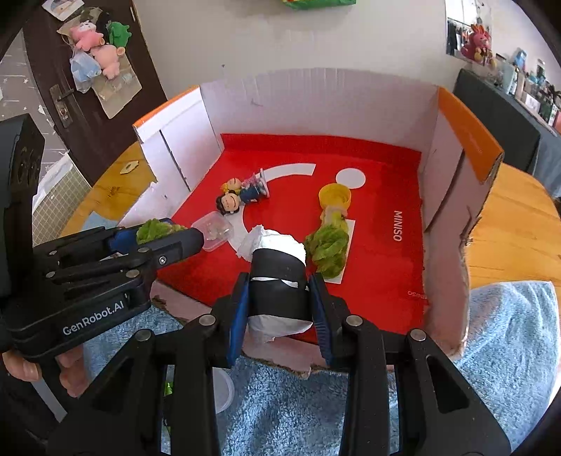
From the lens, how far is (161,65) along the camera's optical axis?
39.56 inches

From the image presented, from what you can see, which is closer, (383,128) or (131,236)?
(131,236)

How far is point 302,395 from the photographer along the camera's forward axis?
105 mm

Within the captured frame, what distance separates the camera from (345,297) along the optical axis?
0.459 feet

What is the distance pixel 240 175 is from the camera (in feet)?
0.822

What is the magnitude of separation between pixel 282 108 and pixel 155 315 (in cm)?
24.9

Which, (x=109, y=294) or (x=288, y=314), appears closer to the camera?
(x=109, y=294)

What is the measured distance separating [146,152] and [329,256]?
199mm

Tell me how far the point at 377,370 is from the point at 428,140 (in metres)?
0.218

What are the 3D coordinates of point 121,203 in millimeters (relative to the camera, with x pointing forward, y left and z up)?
(288, 261, 34)

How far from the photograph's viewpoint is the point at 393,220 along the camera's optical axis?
0.175 metres

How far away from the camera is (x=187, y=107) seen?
214mm

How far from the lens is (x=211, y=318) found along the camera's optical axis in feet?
0.248

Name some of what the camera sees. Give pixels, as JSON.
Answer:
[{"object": "clear plastic container", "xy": [213, 230]}, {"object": "clear round lid", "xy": [223, 390]}, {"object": "blue towel", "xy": [508, 336]}]

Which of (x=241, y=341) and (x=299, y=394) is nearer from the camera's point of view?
(x=241, y=341)

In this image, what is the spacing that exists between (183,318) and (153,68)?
1.642 meters

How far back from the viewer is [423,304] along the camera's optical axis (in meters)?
0.118

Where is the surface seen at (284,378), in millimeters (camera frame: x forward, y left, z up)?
(115, -3, -100)
